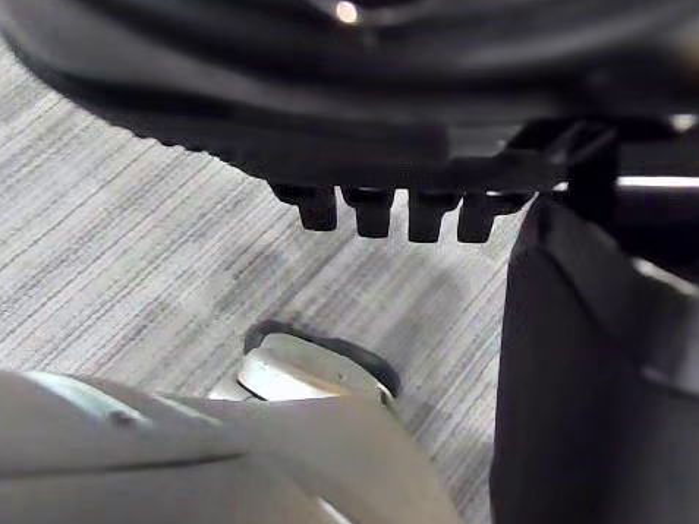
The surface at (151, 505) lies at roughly 8 cm from the camera.
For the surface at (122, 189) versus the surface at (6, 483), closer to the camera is the surface at (6, 483).
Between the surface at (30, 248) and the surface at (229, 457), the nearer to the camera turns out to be the surface at (229, 457).
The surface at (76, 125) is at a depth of 57 cm.
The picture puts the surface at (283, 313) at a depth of 56 cm.
